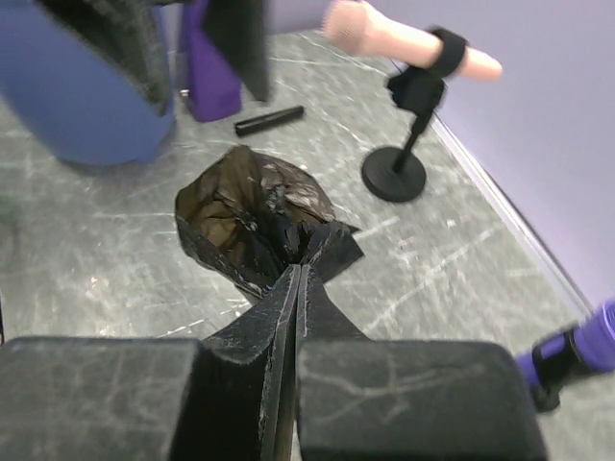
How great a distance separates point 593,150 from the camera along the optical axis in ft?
1.656

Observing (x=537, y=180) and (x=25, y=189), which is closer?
(x=25, y=189)

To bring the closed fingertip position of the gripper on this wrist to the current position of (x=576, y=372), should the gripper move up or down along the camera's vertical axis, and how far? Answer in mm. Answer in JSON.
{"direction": "down", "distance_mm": 94}

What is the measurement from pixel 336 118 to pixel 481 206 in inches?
11.56

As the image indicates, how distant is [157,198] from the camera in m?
0.548

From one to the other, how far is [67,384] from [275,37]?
839 millimetres

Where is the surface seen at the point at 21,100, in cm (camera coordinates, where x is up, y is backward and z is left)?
(14.5, -42.1, 33.1)

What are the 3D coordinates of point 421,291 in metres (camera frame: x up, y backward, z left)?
(-0.090, -0.538, -0.152)

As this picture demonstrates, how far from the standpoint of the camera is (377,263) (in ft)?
1.804

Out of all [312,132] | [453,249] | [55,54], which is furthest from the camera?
[312,132]

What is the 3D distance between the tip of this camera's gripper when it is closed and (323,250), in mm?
26

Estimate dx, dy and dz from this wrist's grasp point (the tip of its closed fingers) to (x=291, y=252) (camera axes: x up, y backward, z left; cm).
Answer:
(0.8, -1.2, 0.5)

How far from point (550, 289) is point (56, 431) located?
2.190ft

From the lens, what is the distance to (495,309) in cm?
54.2

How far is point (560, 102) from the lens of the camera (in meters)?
0.523

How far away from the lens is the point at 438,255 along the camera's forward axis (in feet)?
1.874

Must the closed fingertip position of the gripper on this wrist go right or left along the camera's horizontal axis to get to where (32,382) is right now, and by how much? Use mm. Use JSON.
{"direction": "left", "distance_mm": 18}

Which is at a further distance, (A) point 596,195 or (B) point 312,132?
(B) point 312,132

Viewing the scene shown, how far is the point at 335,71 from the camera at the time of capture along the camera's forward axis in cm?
74.2

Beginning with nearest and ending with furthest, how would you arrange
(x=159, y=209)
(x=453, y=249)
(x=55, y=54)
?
(x=55, y=54) < (x=159, y=209) < (x=453, y=249)

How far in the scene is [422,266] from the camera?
0.558 meters

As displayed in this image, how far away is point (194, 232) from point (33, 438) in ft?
0.501

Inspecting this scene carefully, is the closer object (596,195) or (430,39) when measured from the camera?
(430,39)

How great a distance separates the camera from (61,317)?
45.1cm

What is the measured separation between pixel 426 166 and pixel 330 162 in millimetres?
171

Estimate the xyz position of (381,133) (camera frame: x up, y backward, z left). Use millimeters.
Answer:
(169, -677, -119)

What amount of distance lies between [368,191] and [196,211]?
1.492 ft
